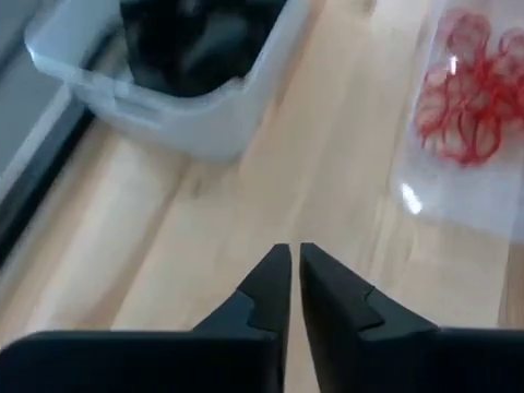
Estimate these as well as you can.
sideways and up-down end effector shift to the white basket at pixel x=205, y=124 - left by 4.6 centimetres, up by 2.5 centimetres
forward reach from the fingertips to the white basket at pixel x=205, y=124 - 11.4 centimetres
